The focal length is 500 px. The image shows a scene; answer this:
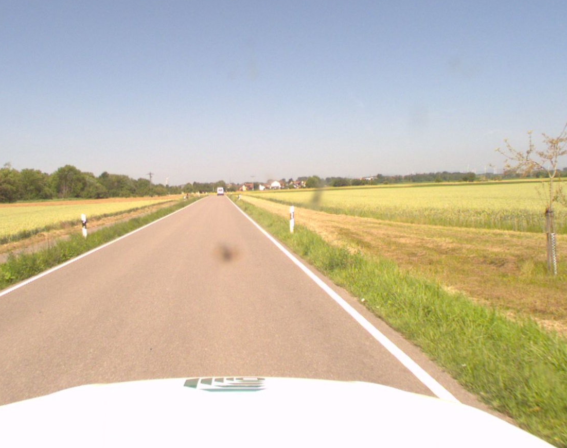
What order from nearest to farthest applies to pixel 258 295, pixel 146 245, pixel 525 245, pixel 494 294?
1. pixel 258 295
2. pixel 494 294
3. pixel 146 245
4. pixel 525 245

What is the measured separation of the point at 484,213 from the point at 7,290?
68.2 feet

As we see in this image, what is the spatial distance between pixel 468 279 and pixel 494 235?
940cm

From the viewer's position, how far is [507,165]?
1158cm

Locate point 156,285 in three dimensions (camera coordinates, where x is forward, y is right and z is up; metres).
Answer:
(8.21, -2.18, -1.01)

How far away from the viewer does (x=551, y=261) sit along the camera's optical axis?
12358 millimetres

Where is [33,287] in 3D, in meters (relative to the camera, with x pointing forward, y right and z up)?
(8.71, -4.62, -1.15)

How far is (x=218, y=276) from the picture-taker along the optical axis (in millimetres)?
8965

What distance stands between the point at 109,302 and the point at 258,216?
69.7 ft

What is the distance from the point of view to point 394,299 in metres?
6.63

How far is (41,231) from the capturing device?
80.8ft

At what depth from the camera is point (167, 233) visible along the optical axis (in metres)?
19.6

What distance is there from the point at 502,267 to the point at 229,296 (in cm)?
881

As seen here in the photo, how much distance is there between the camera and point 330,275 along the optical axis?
904 cm

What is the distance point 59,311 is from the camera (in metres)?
6.57

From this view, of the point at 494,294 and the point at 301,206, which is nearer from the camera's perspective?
the point at 494,294

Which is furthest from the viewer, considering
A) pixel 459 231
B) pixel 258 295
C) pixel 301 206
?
pixel 301 206

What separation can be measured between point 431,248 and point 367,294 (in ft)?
36.0

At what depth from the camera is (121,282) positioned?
861 centimetres

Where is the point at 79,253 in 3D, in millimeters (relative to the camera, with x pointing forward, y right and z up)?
(13449, -5786, -838)

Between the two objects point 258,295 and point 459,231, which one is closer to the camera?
point 258,295

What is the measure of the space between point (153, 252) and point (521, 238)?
43.8 feet
